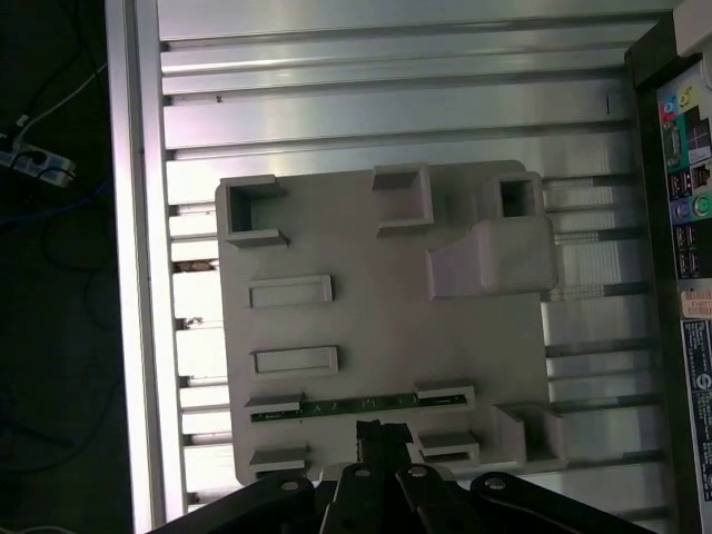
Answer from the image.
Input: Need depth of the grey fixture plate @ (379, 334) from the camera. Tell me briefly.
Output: Approximately 30.0 centimetres.
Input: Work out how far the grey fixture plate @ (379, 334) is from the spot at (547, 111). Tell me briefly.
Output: Somewhere around 20.1 centimetres.
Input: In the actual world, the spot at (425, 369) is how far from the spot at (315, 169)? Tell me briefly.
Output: Looks like 15.8 centimetres.
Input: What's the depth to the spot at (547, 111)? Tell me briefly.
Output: Somewhere near 31.7 centimetres.
